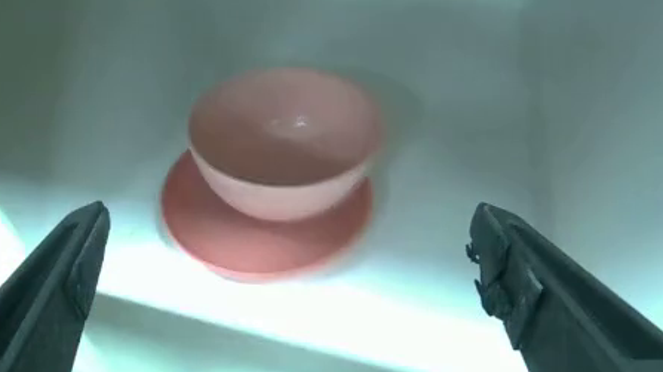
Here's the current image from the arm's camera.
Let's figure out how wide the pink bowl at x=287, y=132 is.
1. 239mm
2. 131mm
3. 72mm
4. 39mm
2
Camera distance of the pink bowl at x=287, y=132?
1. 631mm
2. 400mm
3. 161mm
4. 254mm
2
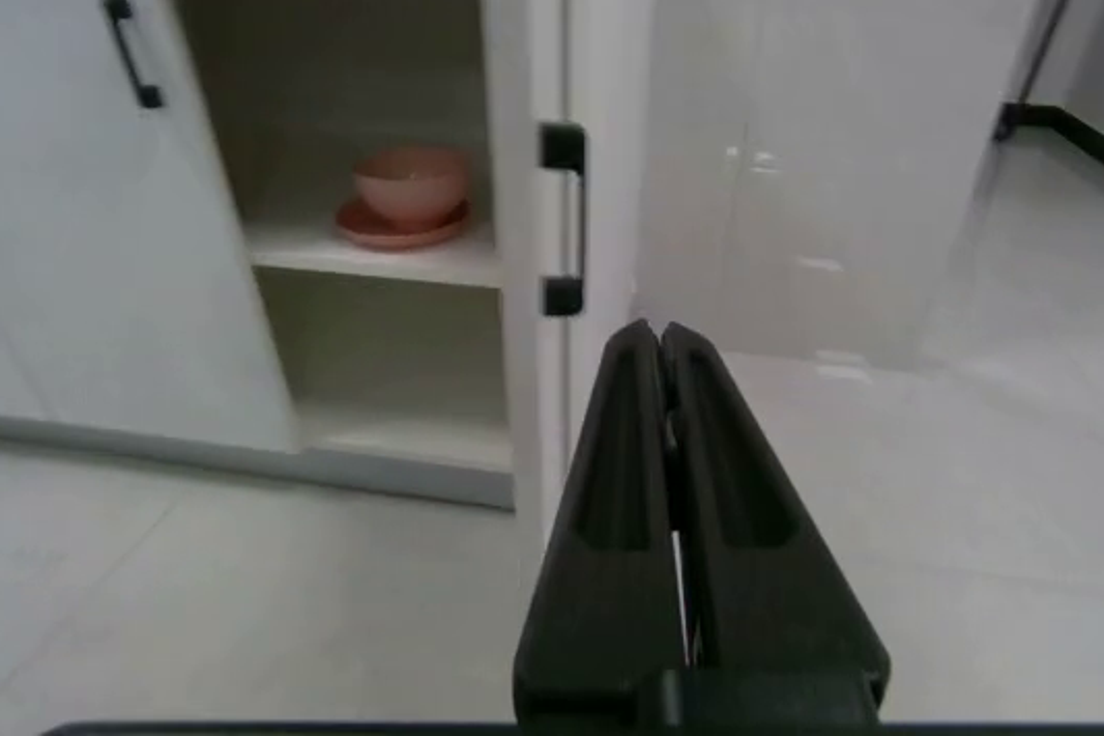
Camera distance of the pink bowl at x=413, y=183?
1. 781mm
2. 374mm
1
